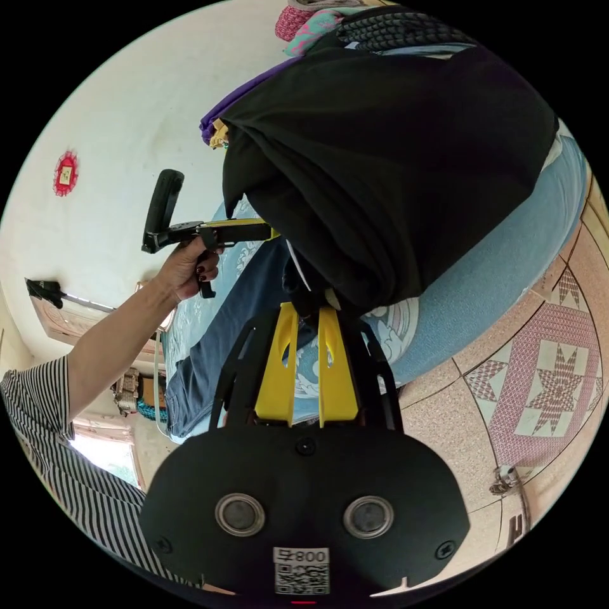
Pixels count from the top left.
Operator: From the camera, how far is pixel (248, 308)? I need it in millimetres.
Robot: It's 333 mm away.
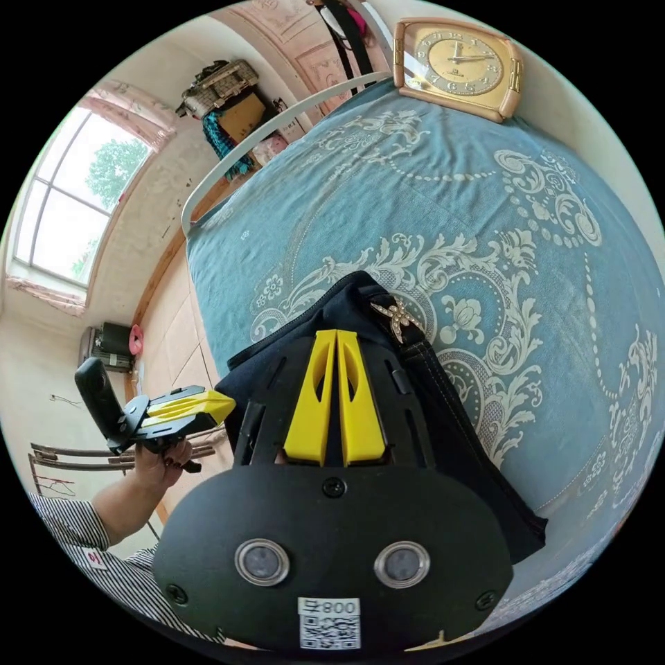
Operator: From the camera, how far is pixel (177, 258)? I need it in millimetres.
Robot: It's 1982 mm away.
